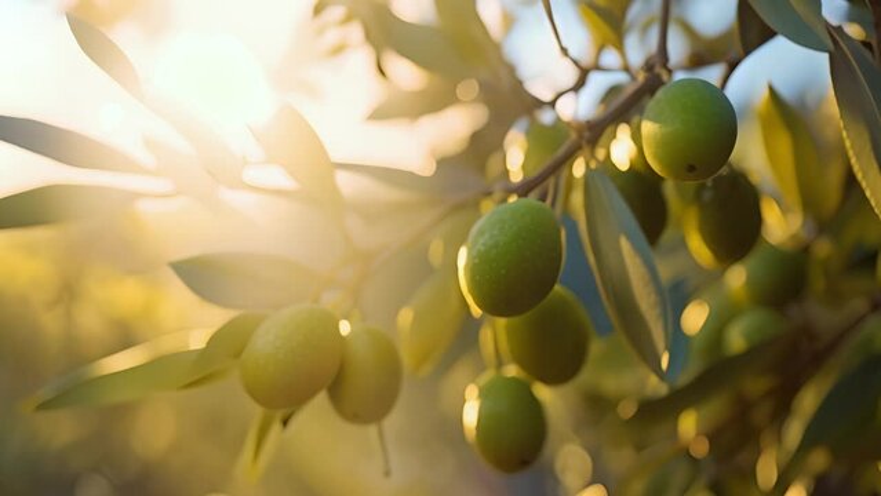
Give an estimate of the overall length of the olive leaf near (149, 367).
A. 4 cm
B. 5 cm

B

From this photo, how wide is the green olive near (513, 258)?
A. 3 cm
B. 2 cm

B

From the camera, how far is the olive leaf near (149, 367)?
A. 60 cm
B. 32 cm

B

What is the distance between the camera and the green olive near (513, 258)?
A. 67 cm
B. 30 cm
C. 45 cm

B

